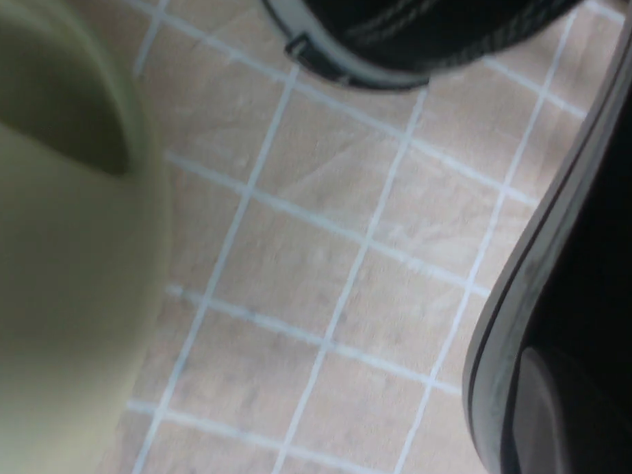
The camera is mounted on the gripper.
The camera depth at the point at (407, 164) is 9.2 in.
The camera depth at the point at (447, 315) is 9.7 in.
The camera depth at the point at (295, 107) is 8.6 in.
The camera depth at the point at (97, 168) is 6.7 in.
